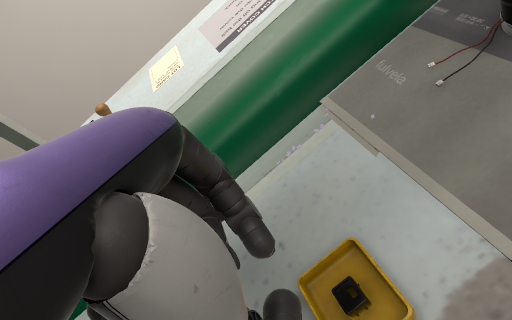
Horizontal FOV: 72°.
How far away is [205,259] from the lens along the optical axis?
0.135 metres

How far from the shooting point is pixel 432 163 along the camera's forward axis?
358mm

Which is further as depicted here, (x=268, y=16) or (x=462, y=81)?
(x=268, y=16)

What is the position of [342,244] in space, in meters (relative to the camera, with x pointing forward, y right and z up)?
(0.346, 0.086, -0.084)

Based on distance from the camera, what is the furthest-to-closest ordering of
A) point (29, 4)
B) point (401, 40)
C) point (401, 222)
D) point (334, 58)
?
point (29, 4) → point (334, 58) → point (401, 40) → point (401, 222)

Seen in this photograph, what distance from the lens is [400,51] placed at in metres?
0.470

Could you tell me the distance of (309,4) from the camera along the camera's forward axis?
2.232 feet

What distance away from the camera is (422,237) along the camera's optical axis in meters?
0.326

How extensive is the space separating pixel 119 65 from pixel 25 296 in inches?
81.72

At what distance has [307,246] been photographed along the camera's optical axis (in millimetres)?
390

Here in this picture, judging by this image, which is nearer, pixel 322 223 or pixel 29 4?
pixel 322 223

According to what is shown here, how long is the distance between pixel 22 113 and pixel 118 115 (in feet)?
6.972

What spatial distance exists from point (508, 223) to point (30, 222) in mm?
337

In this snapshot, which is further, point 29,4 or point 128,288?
point 29,4

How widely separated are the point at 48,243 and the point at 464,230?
324 millimetres

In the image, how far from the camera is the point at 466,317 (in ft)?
0.902

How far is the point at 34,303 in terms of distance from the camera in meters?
0.086

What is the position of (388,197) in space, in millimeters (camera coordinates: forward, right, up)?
(367, 139, -39)

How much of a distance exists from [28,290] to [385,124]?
401 millimetres

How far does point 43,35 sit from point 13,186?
2023 mm

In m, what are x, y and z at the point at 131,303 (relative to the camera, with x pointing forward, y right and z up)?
(0.122, -0.043, -0.050)

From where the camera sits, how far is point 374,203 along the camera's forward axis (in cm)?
37.2

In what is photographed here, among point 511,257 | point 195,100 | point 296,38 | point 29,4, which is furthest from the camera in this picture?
point 29,4
